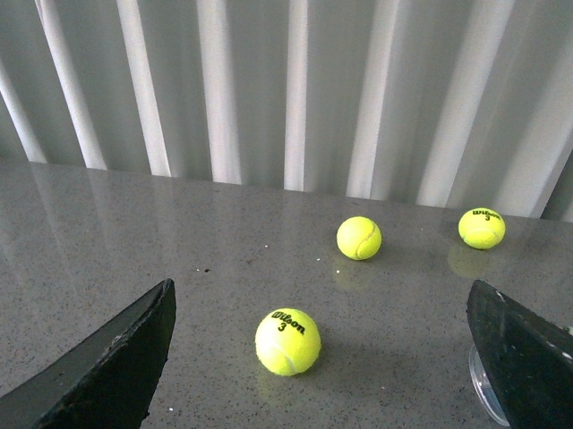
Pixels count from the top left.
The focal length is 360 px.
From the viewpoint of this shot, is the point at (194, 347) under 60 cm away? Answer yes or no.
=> yes
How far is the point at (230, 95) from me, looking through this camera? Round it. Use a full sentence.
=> Seen from the camera, the point at (230, 95) lies at a depth of 67 cm.
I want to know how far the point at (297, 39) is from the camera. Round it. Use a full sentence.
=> The point at (297, 39) appears at a camera distance of 60 cm.
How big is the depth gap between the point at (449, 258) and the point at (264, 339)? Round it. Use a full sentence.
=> The point at (449, 258) is more remote from the camera than the point at (264, 339) by 21 cm.
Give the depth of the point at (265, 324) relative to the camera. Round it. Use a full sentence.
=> The distance between the lens and the point at (265, 324) is 37 cm.
